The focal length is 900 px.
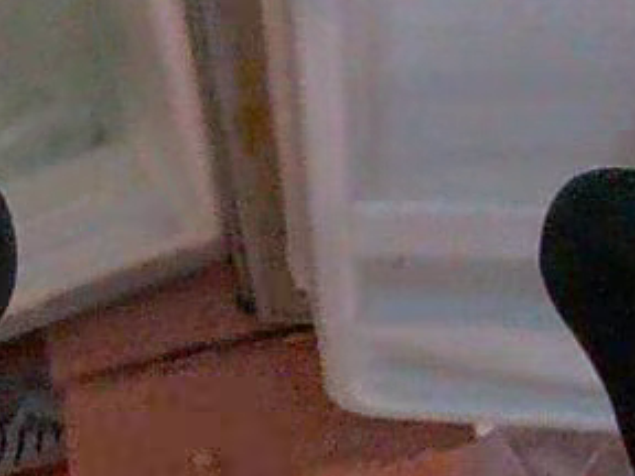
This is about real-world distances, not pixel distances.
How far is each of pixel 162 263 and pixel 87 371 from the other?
0.234 ft

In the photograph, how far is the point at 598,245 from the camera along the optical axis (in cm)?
9.7

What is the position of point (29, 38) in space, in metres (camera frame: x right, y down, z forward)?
(-0.149, -0.103, 0.446)

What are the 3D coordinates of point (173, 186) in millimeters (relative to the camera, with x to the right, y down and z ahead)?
(-77, -28, 472)

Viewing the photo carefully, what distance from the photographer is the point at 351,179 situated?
0.263 metres

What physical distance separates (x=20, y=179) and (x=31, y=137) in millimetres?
24

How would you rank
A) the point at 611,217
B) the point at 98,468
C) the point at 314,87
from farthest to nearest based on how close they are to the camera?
the point at 98,468 > the point at 314,87 > the point at 611,217

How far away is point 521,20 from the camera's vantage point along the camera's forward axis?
0.997ft

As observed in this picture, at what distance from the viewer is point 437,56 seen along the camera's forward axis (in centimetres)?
31.7

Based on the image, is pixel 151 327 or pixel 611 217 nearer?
pixel 611 217

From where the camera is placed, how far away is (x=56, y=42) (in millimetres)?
455

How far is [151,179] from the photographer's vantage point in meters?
0.485

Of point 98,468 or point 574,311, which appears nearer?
point 574,311

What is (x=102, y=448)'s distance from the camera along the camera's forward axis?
45.5cm

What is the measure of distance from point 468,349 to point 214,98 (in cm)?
13.1

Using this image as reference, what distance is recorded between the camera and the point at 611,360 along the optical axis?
96 mm

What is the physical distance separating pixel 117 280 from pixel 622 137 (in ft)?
0.854

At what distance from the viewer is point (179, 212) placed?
472 millimetres

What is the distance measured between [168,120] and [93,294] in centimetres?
10.5

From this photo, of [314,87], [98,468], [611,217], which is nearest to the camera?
[611,217]

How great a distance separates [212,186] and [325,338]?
0.436 ft

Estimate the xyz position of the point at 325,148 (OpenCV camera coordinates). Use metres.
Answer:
(0.002, -0.025, 0.247)
